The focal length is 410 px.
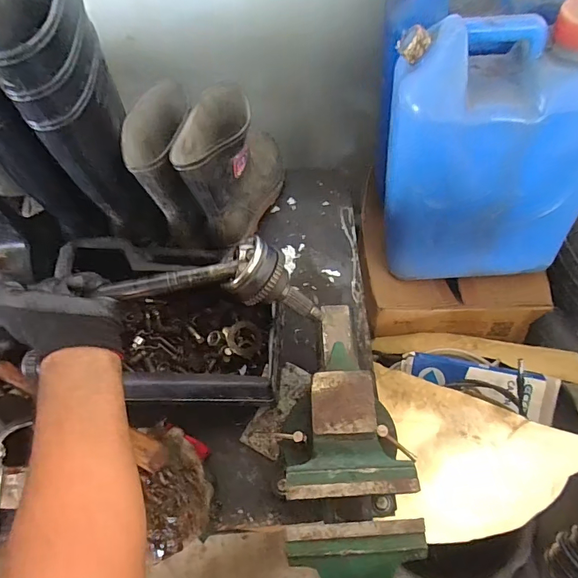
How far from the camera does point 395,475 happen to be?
1.254ft

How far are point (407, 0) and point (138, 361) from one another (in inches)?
27.76

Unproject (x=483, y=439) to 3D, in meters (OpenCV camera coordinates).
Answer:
(0.326, 0.251, 0.639)

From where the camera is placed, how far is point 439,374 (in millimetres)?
739

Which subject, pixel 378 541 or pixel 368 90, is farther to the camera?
pixel 368 90

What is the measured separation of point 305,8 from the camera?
2.972 ft

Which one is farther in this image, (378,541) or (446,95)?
(446,95)

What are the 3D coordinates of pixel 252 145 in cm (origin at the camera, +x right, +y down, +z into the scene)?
(-5.7, -23.9, 74.6)

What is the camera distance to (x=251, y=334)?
623 mm

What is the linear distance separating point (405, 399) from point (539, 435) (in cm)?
21.6

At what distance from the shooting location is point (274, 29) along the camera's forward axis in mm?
934

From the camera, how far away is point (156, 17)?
92.0cm

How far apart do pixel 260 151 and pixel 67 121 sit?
0.327 meters

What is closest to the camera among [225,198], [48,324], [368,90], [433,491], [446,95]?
[48,324]

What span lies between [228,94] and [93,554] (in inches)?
22.32

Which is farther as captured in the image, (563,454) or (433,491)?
(433,491)

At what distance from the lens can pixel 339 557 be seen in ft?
1.150

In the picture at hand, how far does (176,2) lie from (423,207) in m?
0.650

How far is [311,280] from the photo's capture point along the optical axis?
70.5 cm

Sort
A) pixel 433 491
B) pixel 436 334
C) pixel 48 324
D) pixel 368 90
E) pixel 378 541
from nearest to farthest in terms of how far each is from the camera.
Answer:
pixel 378 541 < pixel 48 324 < pixel 433 491 < pixel 436 334 < pixel 368 90

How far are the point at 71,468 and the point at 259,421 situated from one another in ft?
0.946

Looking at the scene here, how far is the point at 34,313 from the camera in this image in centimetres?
40.6

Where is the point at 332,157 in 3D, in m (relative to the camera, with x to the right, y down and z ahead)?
(0.115, -0.321, 1.066)
